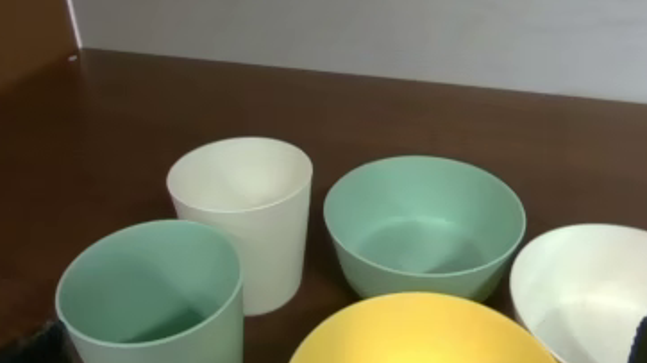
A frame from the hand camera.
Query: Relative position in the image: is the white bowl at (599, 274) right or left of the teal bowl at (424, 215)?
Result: Right
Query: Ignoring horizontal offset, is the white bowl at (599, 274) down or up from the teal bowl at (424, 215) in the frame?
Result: Down
